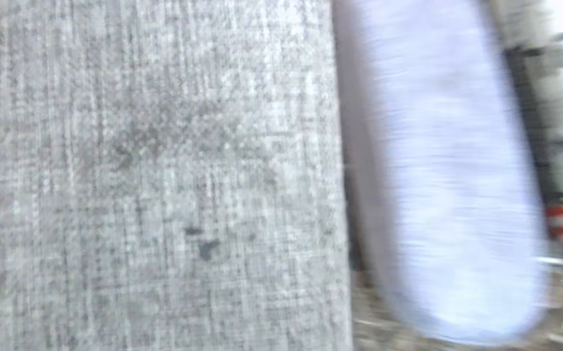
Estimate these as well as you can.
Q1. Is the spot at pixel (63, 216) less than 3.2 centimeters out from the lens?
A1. no

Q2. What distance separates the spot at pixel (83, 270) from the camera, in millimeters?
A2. 66 millimeters from the camera.

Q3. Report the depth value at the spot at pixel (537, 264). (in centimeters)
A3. 20.2 centimeters.

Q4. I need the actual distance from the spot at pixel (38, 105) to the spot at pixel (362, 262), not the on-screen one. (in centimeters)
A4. Roughly 16.9 centimeters.

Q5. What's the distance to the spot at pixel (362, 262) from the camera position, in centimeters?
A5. Depth: 21.7 centimeters.

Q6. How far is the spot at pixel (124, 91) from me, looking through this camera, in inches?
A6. Close to 2.7 inches.

